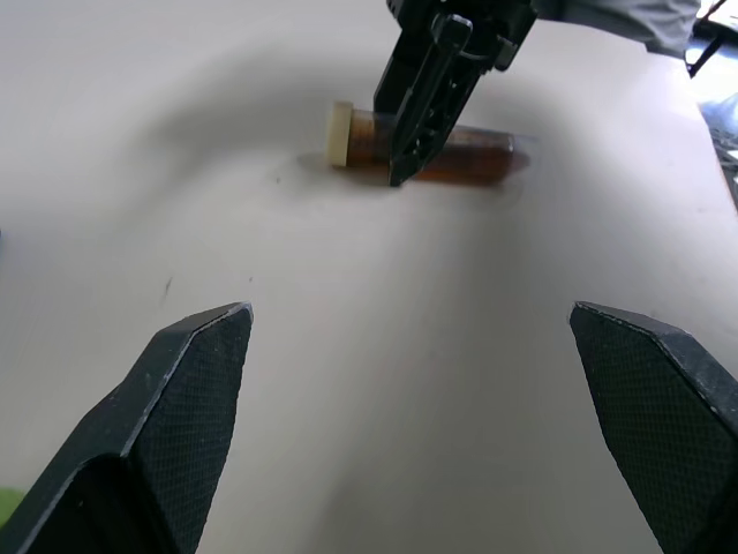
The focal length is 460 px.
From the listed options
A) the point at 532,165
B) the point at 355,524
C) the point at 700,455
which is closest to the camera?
the point at 700,455

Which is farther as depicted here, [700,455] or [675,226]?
[675,226]

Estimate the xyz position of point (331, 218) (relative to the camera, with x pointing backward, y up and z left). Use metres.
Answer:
(-0.212, 0.028, 0.018)

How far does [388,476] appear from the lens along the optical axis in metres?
0.128

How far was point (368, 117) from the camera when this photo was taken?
0.759 feet

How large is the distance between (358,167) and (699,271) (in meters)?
0.173

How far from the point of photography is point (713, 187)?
0.274m

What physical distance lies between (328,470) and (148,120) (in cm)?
22.6

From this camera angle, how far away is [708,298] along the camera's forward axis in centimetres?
20.1

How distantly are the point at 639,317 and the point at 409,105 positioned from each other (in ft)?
0.505

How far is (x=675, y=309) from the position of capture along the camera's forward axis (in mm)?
194

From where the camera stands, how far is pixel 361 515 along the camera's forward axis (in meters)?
0.120

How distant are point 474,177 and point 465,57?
0.069 meters

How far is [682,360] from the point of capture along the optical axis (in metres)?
0.068

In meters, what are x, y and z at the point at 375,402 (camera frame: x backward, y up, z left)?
(-0.145, -0.039, -0.002)

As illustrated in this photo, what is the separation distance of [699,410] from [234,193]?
0.660 ft

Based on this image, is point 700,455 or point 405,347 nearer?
point 700,455

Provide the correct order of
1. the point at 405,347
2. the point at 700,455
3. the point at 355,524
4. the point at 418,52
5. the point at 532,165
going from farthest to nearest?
the point at 532,165 → the point at 418,52 → the point at 405,347 → the point at 355,524 → the point at 700,455

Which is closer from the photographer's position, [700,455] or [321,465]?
[700,455]

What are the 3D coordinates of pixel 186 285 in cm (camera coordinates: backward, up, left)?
(-17.5, -0.2, 7.0)

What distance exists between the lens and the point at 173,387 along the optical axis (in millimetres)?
65

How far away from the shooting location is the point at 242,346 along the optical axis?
95 millimetres
